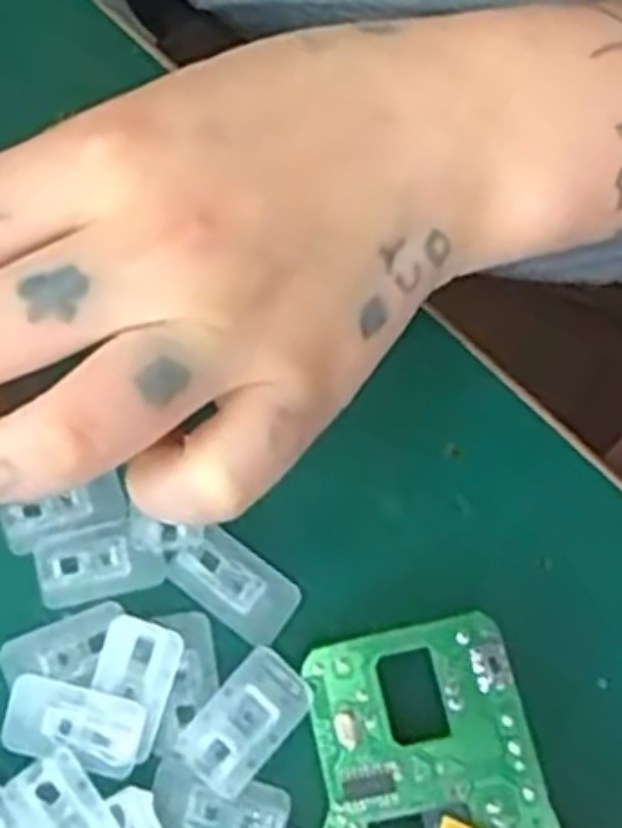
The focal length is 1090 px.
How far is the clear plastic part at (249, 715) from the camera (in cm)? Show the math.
Edge pixels: (293, 668), (197, 779)
Real size: about 3.0 cm
Size in pixels = sqrt((293 - 197)^2 + (779 - 668)^2) = 147 px
Distance from the camera = focal length * real size / size in pixels = 1090 * 3.0 / 147 = 22.2 cm
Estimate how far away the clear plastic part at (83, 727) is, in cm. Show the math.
Edge pixels: (5, 709), (142, 745)
Real size: about 2.8 cm
Size in pixels = sqrt((142 - 5)^2 + (745 - 709)^2) = 142 px
Distance from the camera = focal length * real size / size in pixels = 1090 * 2.8 / 142 = 21.5 cm
